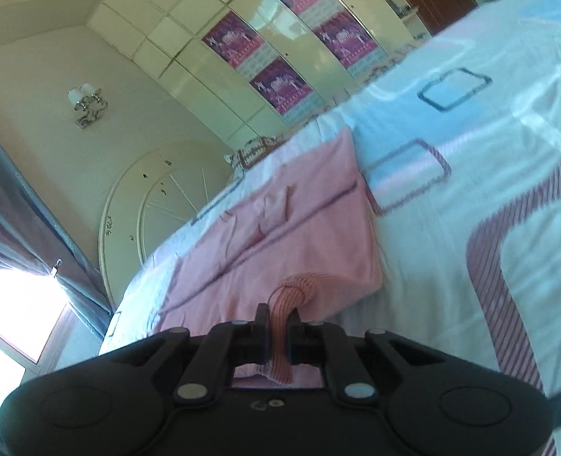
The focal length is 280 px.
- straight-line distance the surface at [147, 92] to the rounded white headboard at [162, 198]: 122cm
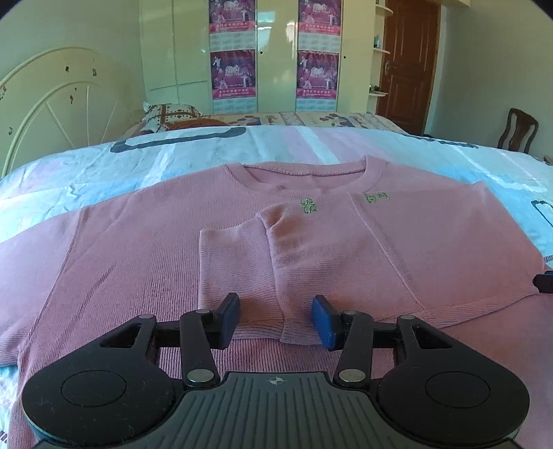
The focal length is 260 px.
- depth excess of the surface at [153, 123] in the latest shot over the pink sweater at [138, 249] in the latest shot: 104cm
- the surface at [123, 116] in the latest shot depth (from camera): 136cm
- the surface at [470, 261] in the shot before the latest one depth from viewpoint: 18cm
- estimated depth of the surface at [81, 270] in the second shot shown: 16cm
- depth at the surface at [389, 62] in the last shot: 225cm
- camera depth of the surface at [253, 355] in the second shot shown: 13cm
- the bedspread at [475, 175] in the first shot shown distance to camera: 22cm
